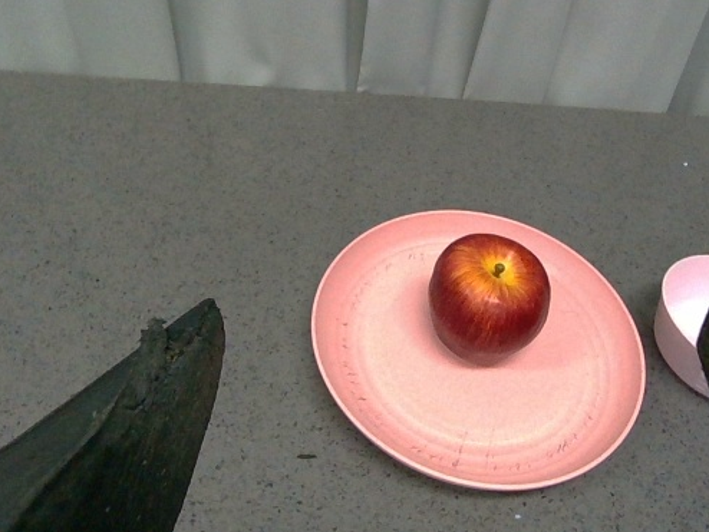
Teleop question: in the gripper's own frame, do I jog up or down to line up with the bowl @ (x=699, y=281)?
The gripper should go down.
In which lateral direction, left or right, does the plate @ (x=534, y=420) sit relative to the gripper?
The answer is right.
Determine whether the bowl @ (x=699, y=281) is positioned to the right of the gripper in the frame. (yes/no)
yes
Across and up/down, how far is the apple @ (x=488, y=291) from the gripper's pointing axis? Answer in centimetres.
Go 4.2 cm right and 14.7 cm down.
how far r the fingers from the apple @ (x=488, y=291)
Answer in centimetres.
Distance is 25.3 cm.
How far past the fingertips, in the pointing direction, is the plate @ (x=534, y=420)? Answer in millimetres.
Approximately 171 mm.
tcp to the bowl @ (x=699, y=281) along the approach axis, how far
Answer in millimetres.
I'd say 283 mm.
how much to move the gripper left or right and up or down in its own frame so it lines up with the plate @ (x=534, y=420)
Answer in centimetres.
Go 7.3 cm right and 22.7 cm down.
